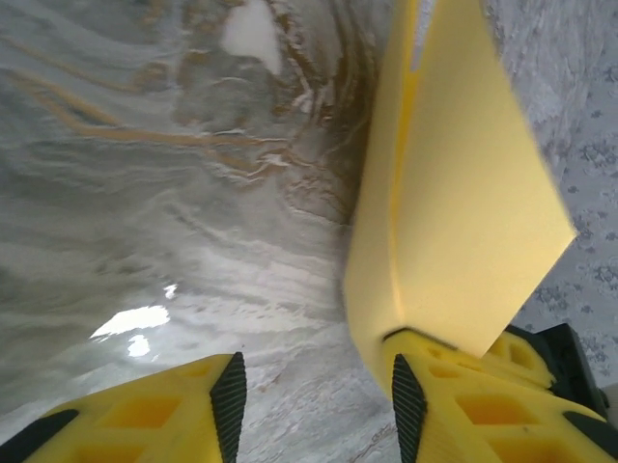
Relative to the camera, the surface at 587,68 is deeper than the surface at 537,203 by 38.4 centimeters.
The camera depth at the surface at 347,279 is 16.3 centimeters.
Along the camera's viewing axis, the surface at 268,50 is 11.1 centimeters out.
